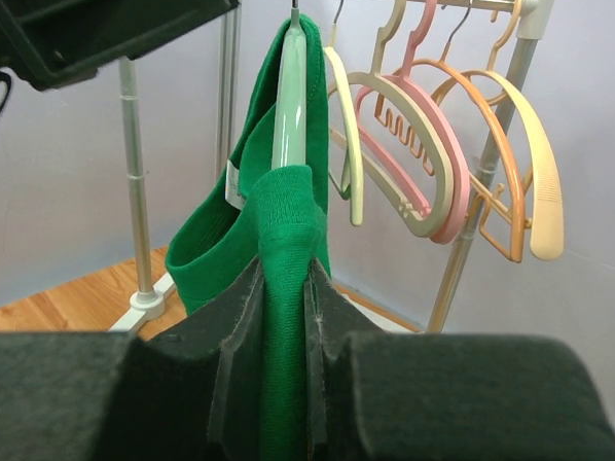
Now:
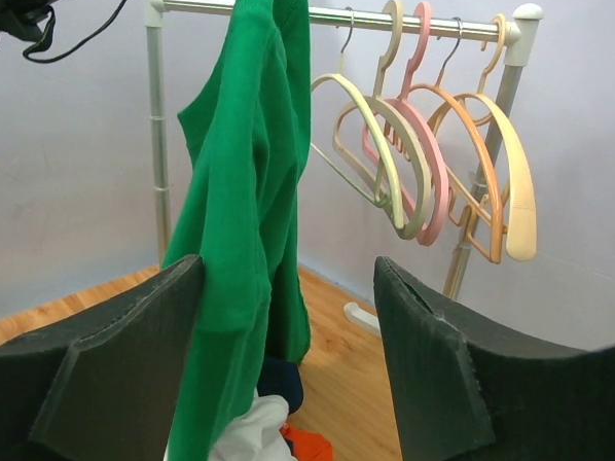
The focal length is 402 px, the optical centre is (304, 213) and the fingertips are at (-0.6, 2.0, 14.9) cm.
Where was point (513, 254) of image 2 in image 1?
[538, 253]
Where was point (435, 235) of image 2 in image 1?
[454, 231]
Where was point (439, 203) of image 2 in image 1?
[459, 195]
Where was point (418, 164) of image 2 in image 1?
[432, 150]
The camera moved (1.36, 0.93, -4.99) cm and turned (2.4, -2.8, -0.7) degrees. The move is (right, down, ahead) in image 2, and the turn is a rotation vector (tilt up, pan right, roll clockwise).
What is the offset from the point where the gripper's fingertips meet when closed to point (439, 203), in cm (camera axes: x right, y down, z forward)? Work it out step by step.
Same point in image 1: (459, 195)
Lens distortion: small
Corrected for the turn = (459, 195) rotated by (-2.4, 2.8, 0.7) degrees = (482, 214)
Shift in x = 482 - 439 = 43 px
Pixels from centre = 482 - 304 = 178 px
Depth = (focal length * move right - pixels from centre * move ahead) / shift = (402 * 1.36 - 178 * (-4.99)) / 43 = (546.72 - (-888.22)) / 43 = 1434.94 / 43 = 33.4 cm
Right of the camera = (x - centre x) * depth / focal length = (439 - 304) * 33.4 / 402 = 11.2 cm
Down from the camera = (y - centre y) * depth / focal length = (203 - 213) * 33.4 / 402 = -0.8 cm
From the fingertips = (right, down, depth) - fingertips = (11.2, -0.8, 33.4) - (-0.6, 2.0, 14.9) = (11.8, -2.8, 18.5) cm
Between the fingers? no
